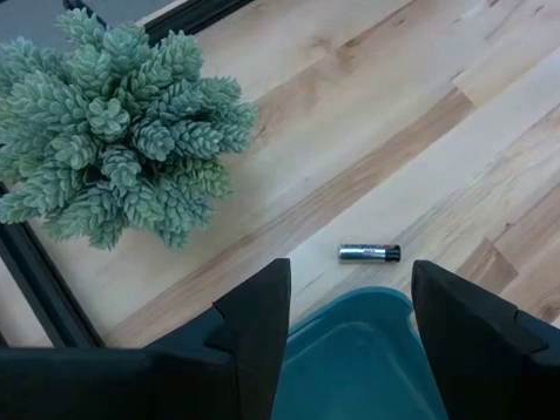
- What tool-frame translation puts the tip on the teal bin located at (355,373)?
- Right 0.017 m; down 0.155 m; forward 0.131 m
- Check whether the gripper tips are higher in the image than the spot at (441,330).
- Yes
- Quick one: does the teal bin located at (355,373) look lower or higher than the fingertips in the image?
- Lower
